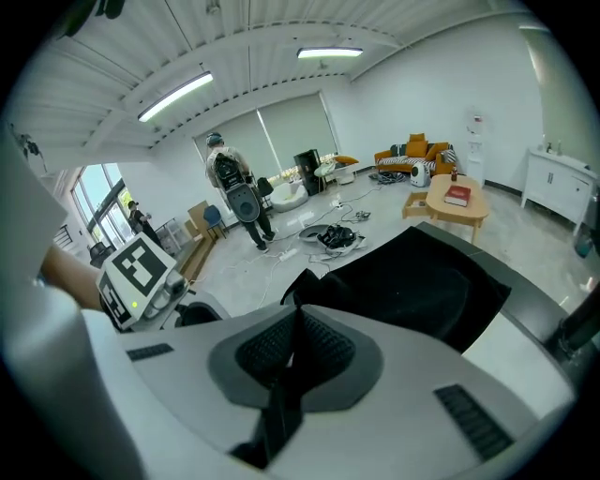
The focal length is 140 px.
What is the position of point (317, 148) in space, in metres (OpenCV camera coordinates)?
(0.491, -2.451, 3.564)

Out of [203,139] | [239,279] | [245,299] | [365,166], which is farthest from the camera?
[365,166]

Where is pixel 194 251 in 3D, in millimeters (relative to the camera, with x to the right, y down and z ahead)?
(-2339, 345, 2711)

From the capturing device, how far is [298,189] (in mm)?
3424

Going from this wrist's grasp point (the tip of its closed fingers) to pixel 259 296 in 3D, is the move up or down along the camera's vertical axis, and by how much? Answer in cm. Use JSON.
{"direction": "down", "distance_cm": 57.2}

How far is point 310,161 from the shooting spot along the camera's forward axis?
3.190 m

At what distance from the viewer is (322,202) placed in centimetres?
280.8

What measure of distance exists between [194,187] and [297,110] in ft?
11.005

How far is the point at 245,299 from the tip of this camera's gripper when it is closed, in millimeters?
1537

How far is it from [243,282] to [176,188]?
10.923 ft

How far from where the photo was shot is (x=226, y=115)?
101.33 inches

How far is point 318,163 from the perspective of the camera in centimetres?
321.5

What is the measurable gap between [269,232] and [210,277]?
1210 millimetres

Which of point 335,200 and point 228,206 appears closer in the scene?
point 335,200

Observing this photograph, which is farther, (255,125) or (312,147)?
(312,147)

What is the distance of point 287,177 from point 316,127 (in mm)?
1640

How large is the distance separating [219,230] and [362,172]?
4.312 metres

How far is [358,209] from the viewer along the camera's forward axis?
206.2cm

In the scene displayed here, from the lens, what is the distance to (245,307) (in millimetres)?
1300

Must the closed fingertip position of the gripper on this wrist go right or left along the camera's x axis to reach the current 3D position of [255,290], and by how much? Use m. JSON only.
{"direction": "left", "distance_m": 0.479}

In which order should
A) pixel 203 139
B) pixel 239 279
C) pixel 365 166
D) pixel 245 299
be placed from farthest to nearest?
1. pixel 365 166
2. pixel 203 139
3. pixel 239 279
4. pixel 245 299

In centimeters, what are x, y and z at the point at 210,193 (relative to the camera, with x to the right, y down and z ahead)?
(-234.0, -111.9, 326.7)

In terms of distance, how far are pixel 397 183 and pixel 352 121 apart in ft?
7.697

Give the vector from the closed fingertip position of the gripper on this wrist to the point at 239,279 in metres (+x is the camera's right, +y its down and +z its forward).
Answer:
(-0.775, 0.514, 1.604)

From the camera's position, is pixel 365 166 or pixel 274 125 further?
pixel 365 166

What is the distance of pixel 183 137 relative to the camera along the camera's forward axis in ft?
8.022

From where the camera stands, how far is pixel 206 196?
10.691 ft
